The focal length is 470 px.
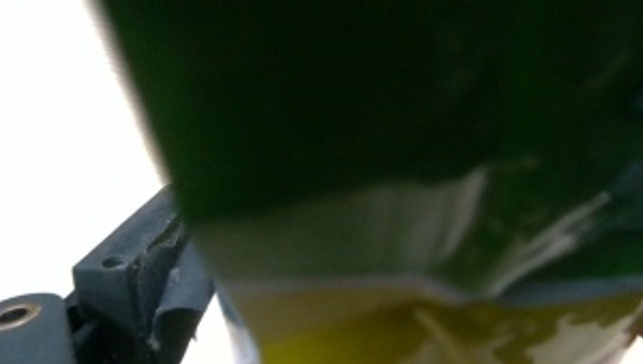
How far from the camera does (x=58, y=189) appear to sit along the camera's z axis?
0.230 meters

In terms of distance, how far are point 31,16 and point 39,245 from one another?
0.359 meters

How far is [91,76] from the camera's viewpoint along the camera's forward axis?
340mm

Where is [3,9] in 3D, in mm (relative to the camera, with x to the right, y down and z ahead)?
(-309, -169, 476)

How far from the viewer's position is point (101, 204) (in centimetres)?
21.9

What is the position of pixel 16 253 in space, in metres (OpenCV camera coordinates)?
(-0.120, 0.028, 0.196)

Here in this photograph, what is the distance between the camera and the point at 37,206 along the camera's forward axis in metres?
0.221

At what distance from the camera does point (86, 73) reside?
34.5 cm

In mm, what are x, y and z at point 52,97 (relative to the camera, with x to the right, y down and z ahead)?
(-172, -55, 313)

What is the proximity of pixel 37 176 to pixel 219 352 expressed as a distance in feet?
0.501

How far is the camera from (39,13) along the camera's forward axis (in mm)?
465

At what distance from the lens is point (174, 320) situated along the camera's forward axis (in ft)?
0.234

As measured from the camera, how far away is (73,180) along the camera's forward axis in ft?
0.771

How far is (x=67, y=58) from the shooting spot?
0.368m

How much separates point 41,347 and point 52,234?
164mm
